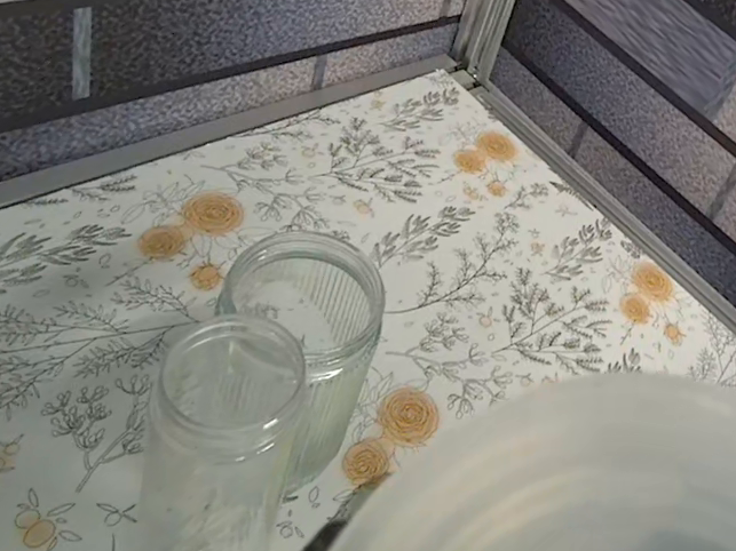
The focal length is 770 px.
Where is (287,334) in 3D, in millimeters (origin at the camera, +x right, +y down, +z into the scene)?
(-28, 20, 347)

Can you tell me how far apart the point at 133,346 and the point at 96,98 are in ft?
0.633

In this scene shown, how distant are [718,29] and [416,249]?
33.1 centimetres

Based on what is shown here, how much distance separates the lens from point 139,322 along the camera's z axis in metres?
0.559

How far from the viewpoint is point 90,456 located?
0.502m

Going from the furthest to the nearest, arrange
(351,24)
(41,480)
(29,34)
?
(351,24) > (29,34) > (41,480)

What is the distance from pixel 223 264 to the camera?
0.597 metres

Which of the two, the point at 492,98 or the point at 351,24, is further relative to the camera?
the point at 492,98

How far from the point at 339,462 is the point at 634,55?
452mm

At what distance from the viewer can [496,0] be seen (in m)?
0.811

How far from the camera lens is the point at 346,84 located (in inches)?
30.73

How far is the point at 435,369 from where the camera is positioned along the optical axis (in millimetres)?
573

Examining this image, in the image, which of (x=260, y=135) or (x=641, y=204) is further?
(x=641, y=204)

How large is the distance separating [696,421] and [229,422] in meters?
0.258

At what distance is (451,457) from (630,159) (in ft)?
2.443

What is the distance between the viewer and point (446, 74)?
2.637 feet

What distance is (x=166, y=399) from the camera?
0.325 m

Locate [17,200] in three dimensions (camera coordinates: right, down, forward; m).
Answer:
(-0.224, -0.055, 0.618)

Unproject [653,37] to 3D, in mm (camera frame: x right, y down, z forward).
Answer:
(270, -214, 694)

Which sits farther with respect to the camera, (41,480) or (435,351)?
(435,351)

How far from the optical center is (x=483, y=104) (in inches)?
32.37

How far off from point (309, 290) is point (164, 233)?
7.86 inches

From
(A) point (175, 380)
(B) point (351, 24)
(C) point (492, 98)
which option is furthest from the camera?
(C) point (492, 98)
